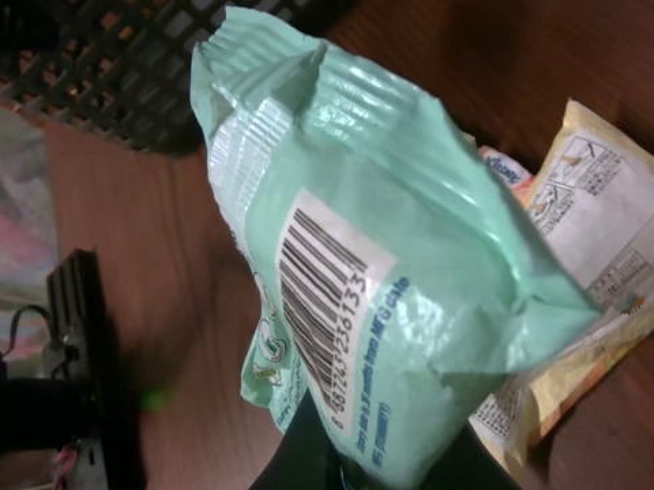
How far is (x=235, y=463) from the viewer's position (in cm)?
36.8

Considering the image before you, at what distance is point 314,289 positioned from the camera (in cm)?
6.4

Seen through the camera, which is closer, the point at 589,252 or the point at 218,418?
the point at 589,252

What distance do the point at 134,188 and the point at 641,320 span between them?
547 mm

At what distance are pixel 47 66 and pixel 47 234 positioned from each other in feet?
2.148

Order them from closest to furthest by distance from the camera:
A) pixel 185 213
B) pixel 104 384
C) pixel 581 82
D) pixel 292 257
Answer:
pixel 292 257
pixel 581 82
pixel 104 384
pixel 185 213

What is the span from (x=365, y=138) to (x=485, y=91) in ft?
1.079

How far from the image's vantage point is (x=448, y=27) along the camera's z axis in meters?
0.392

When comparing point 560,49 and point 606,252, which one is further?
point 560,49

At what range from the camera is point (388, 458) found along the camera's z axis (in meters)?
0.061

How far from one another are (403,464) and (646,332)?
24.8cm

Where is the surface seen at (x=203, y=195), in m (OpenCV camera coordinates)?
(-0.134, -0.055, 0.497)

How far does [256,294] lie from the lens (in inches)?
16.23

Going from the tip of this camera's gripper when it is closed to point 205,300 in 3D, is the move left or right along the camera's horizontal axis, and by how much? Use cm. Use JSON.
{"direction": "left", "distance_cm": 12.6}

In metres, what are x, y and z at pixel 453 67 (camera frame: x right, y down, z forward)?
(0.110, -0.155, 0.376)

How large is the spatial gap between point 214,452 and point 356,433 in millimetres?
365

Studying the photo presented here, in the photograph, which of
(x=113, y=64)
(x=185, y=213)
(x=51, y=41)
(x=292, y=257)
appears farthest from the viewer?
(x=185, y=213)

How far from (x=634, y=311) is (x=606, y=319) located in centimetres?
1.5

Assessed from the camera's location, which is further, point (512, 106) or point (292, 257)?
point (512, 106)

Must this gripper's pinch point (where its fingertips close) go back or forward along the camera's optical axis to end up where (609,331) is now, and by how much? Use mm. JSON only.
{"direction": "forward", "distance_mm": 137}

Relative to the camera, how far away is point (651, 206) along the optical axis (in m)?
0.208

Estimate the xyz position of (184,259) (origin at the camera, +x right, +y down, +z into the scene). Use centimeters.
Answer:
(-14.9, 1.5, 48.0)

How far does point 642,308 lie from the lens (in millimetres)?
222

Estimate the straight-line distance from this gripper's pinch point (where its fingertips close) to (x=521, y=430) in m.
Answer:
0.192

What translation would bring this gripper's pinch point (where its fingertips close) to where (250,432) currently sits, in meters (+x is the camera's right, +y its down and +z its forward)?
(-0.070, 0.120, 0.276)

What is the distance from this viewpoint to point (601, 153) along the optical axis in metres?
0.227

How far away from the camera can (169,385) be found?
434mm
